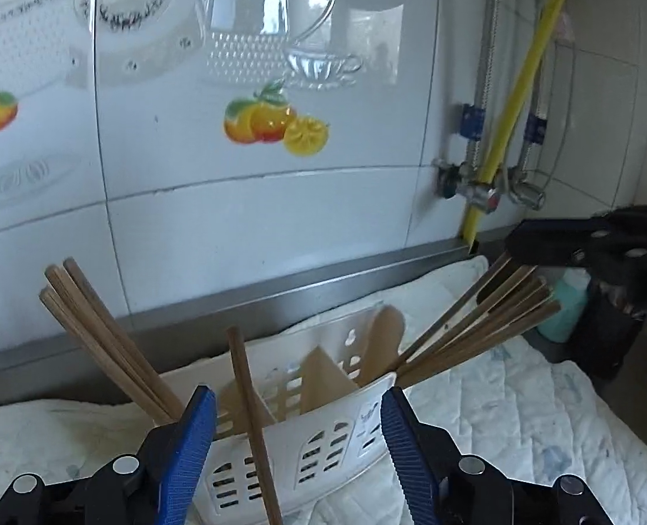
**Which is the far one, the spot at x=29, y=463 or the spot at x=528, y=395?**
The spot at x=528, y=395

**please estimate depth for the spot at x=160, y=404**
About 6.9 inches

**At what distance from the camera does the spot at x=10, y=472 appear?**
About 8.1 inches

**Please give distance of the spot at x=160, y=404 from the spot at x=94, y=400.**
About 6.4 inches

**Which sits in front relative to the camera, the spot at x=433, y=168 or the spot at x=94, y=400?**
The spot at x=94, y=400

**Tell me the distance between the spot at x=433, y=168 and the spot at x=29, y=463.**
About 21.9 inches

**Where along the depth axis is the spot at x=404, y=191, counting from the camera?**
About 16.3 inches

